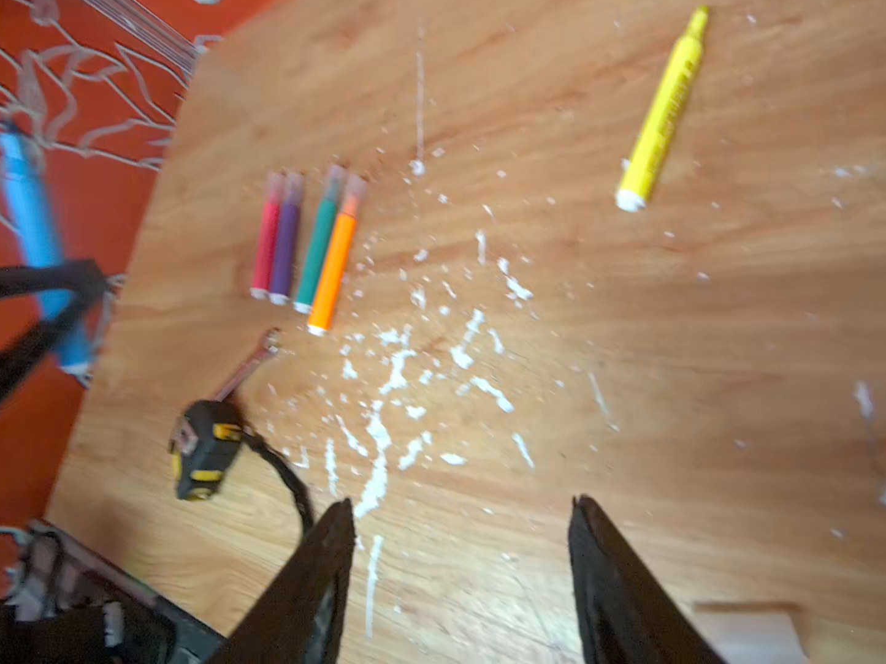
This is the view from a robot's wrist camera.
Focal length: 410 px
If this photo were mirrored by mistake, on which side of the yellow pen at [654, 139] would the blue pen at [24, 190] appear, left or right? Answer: right
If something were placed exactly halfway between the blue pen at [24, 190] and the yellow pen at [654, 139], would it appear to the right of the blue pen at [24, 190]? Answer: yes
